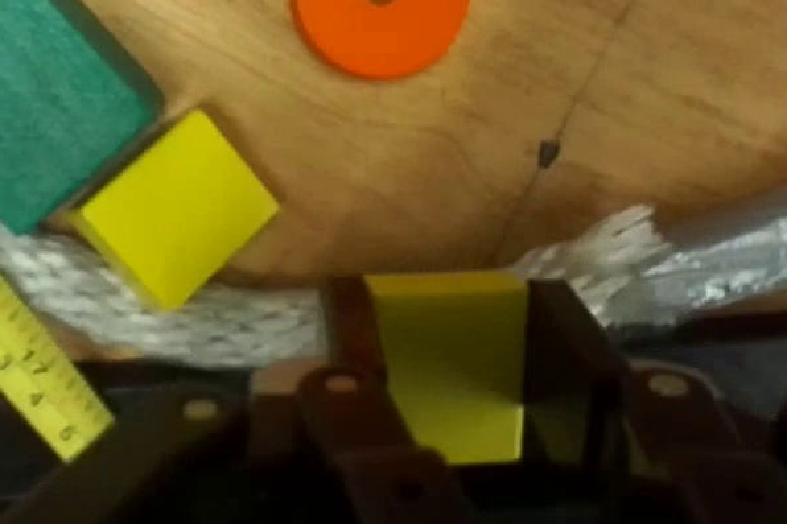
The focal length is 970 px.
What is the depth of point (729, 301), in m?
0.211
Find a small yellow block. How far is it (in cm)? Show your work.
Pixel: (180, 213)
Opposite edges: (115, 269), (242, 158)
Size in pixels = sqrt((242 - 115)^2 + (269 - 158)^2) = 169 px
Real size: about 3.4 cm
Depth = focal length * real size / size in pixels = 970 * 3.4 / 169 = 19.5 cm
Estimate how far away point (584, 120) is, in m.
0.216
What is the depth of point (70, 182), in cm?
18.6
